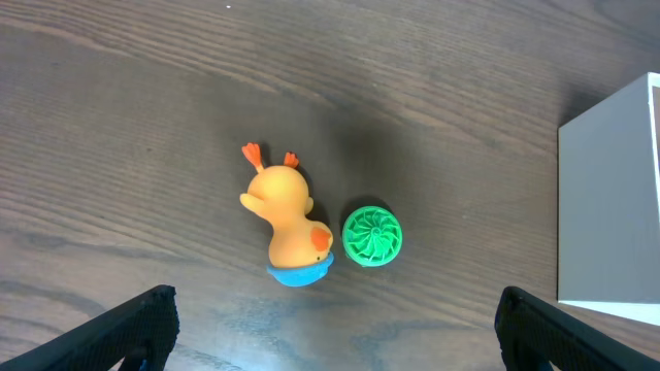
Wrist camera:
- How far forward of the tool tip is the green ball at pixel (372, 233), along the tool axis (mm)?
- 166mm
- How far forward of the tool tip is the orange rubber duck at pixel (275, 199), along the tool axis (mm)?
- 165mm
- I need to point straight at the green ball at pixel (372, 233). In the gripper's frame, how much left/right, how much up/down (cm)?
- right: 3.4cm, down: 8.8cm
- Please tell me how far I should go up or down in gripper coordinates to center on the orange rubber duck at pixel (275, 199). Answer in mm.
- down: 55mm
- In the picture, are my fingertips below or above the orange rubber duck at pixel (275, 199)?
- below
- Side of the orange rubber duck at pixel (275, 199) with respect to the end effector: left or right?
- left
